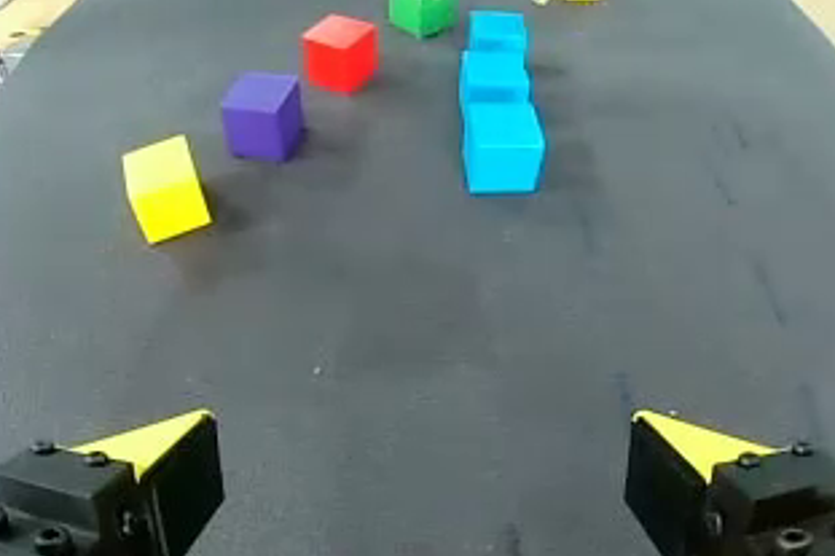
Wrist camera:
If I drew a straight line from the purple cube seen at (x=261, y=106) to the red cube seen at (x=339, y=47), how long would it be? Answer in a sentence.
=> Measured in 3D, the distance from the purple cube seen at (x=261, y=106) to the red cube seen at (x=339, y=47) is 6.1 cm.
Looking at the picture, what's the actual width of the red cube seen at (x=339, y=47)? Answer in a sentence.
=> In reality, the red cube seen at (x=339, y=47) is 4.0 cm wide.
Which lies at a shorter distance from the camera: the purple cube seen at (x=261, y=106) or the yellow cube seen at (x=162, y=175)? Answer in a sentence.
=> Comparing how far the purple cube seen at (x=261, y=106) and the yellow cube seen at (x=162, y=175) are from the camera, the nearer is the yellow cube.
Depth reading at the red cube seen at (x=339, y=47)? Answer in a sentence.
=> Measured from the camera, the red cube seen at (x=339, y=47) is 28.2 cm away.
